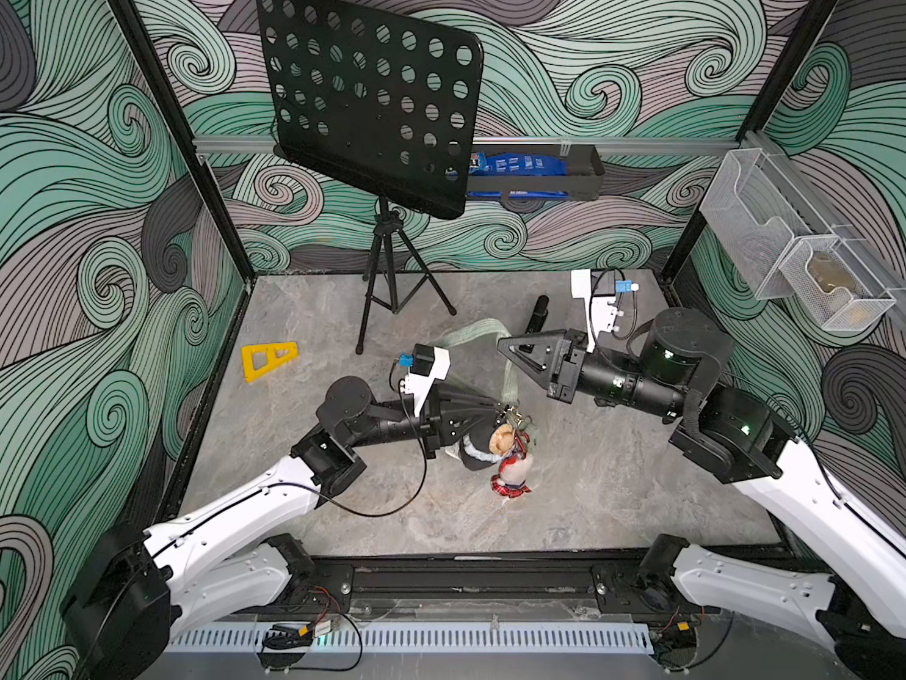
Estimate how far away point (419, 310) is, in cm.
116.1
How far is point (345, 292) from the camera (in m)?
1.20
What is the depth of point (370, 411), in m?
0.53
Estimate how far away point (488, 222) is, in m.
1.14
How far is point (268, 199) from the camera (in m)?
1.10
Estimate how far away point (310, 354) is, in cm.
105.7
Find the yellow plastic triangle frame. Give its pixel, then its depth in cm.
(262, 359), 103.7 cm
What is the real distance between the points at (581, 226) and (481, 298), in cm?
31.9
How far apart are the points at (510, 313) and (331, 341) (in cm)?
45.3
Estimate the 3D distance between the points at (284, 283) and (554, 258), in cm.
75.0
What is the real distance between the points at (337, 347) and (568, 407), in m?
0.56
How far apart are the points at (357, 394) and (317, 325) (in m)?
0.61
